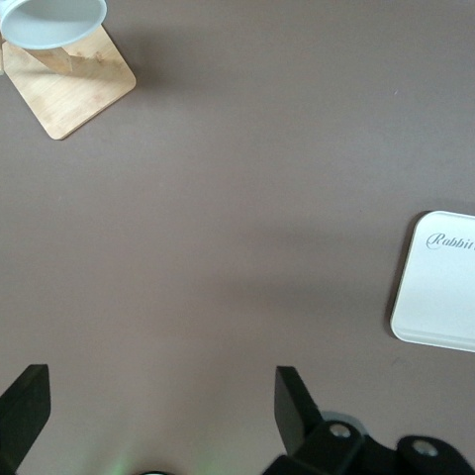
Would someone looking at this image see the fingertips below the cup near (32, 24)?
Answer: Yes
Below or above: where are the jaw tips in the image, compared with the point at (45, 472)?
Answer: Above
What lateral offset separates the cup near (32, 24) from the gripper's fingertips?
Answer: Left 11.7 centimetres
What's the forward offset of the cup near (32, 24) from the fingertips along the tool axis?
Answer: 16.9 centimetres
